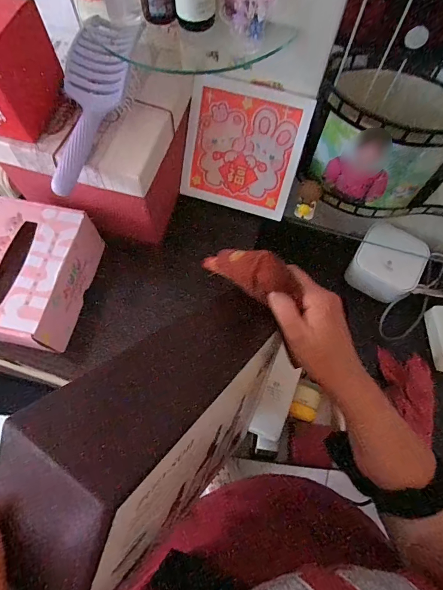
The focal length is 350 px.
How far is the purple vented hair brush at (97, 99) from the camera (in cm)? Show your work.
Edges: (109, 21), (64, 197)
True size across the view ≈ 20.7 cm
Apparent size = √((109 - 64)² + (197 - 21)²) = 182 px
Distance = focal length × true size / apparent size = 350 × 20.7 / 182 = 39.8 cm
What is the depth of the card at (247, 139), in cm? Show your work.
Edges: (257, 85), (226, 207)
True size across the view ≈ 19.0 cm
Apparent size = √((257 - 226)² + (207 - 85)²) = 126 px
Distance = focal length × true size / apparent size = 350 × 19.0 / 126 = 52.8 cm
